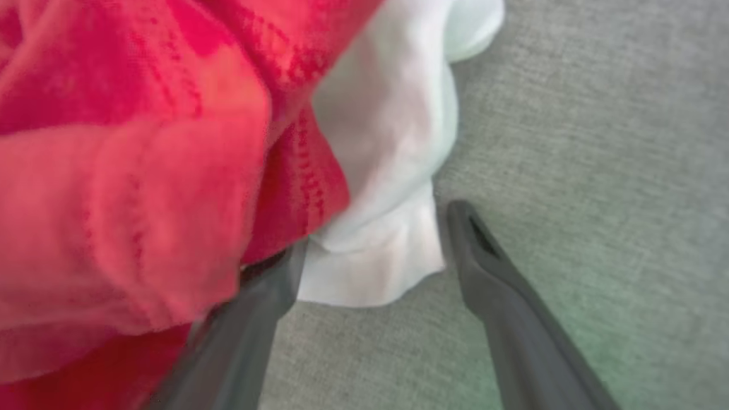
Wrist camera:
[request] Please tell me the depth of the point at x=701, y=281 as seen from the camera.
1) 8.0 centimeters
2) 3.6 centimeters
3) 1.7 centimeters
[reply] 1
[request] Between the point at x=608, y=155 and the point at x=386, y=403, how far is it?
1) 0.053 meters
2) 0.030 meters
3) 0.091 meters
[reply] 3
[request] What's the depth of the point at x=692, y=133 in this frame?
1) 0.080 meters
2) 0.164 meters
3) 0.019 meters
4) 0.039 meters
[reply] 1
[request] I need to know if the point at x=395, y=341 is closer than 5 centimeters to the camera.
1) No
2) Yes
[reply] 1
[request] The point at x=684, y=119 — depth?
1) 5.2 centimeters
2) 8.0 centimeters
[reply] 2
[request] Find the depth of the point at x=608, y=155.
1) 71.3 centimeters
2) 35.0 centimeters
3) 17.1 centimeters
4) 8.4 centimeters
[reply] 4
